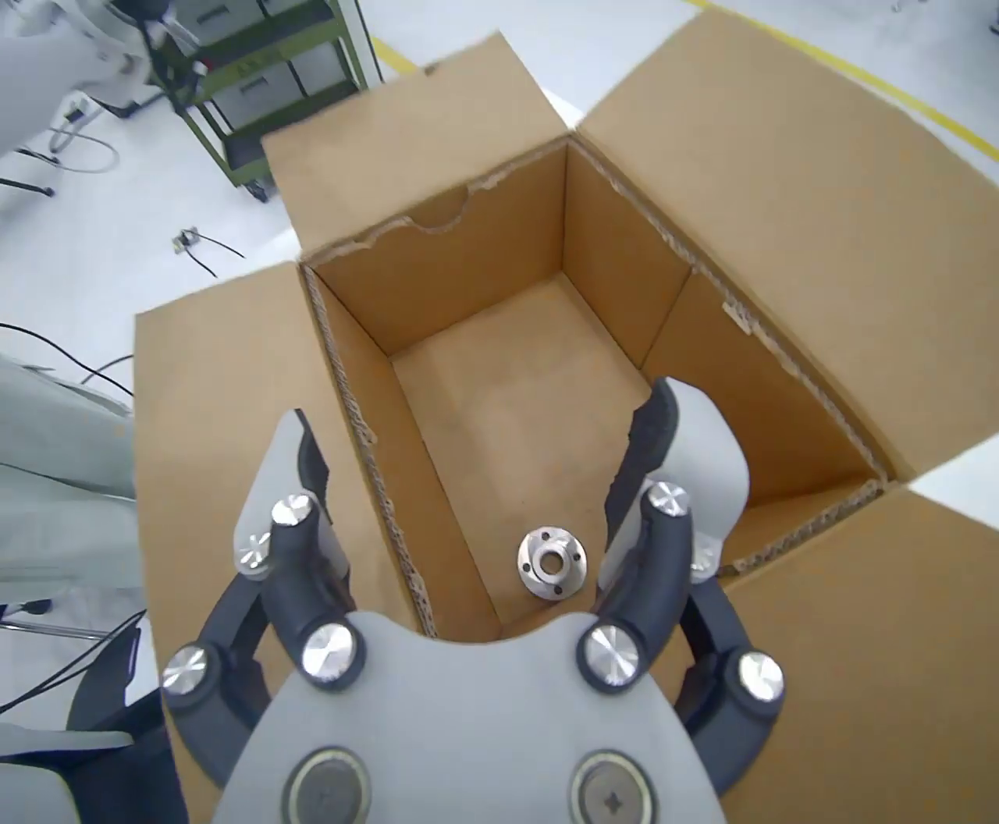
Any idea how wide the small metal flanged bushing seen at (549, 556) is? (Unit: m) ~0.06 meters.
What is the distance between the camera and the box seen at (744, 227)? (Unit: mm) ~200 millimeters.
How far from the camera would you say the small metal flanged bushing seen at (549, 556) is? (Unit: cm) ~31 centimeters.
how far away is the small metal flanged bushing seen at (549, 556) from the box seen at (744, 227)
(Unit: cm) ~27 centimeters.
